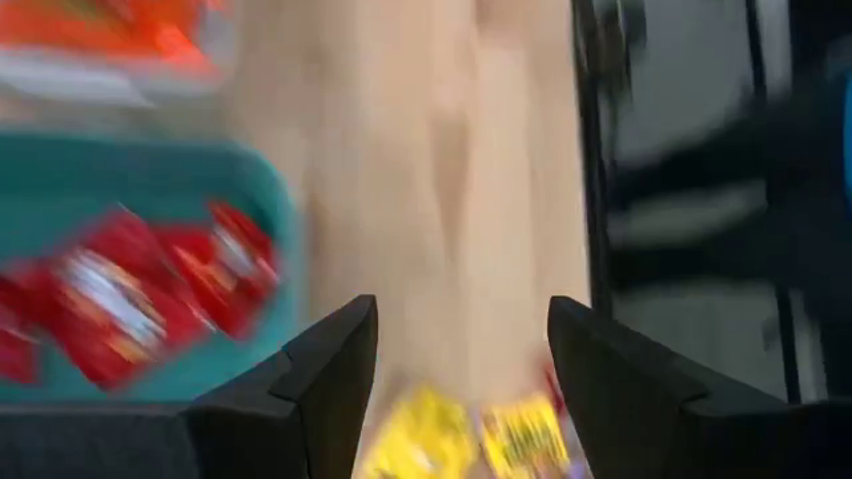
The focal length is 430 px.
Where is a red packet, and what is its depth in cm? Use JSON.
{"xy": [128, 319], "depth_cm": 24.0}
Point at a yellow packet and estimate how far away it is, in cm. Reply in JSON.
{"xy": [424, 447], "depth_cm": 28.7}
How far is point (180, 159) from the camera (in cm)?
21.7
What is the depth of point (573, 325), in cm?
9.2
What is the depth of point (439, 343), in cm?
31.3
